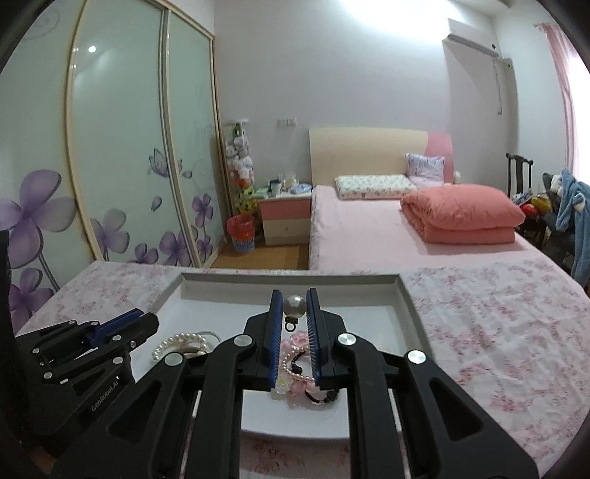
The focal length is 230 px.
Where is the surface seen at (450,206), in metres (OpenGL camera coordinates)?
(0.774, 0.161, -0.935)

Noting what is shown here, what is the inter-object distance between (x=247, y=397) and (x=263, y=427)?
0.122ft

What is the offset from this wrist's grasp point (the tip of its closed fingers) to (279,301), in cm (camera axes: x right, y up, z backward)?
(-0.9, 0.6, 1.9)

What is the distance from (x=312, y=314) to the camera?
9.8 centimetres

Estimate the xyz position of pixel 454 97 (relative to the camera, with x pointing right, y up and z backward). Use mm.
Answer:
(1693, 1503, -1612)

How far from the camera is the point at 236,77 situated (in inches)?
70.79

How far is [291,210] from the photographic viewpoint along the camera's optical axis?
1953 mm

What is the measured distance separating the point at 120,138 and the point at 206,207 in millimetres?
1053

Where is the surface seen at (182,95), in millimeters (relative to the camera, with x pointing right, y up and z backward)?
(-871, 1114, -1348)

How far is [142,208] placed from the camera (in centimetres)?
110.3

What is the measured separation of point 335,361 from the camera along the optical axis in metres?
0.071

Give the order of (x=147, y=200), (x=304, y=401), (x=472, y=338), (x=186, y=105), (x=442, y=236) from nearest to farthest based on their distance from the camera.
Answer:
(x=304, y=401) → (x=472, y=338) → (x=442, y=236) → (x=147, y=200) → (x=186, y=105)

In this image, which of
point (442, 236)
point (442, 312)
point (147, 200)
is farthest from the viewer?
point (147, 200)

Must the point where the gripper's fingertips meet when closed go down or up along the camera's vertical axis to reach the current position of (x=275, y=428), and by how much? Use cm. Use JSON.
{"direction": "down", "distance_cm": 12.6}

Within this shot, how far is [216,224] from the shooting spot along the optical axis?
2051mm

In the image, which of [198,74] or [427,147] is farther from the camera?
[427,147]

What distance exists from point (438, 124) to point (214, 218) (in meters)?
2.446

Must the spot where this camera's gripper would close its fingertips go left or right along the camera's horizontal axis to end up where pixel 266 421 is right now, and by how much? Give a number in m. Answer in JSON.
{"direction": "left", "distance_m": 0.026}

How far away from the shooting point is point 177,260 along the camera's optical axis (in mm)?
1443

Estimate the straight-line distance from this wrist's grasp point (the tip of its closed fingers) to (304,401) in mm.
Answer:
119

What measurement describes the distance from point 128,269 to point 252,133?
196.4 centimetres

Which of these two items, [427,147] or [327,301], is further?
[427,147]

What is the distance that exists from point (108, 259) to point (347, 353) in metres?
1.192

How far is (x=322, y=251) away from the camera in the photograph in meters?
1.074

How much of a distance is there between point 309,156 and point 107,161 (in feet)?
5.672

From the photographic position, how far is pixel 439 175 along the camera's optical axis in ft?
5.944

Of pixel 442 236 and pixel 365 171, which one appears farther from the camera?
pixel 365 171
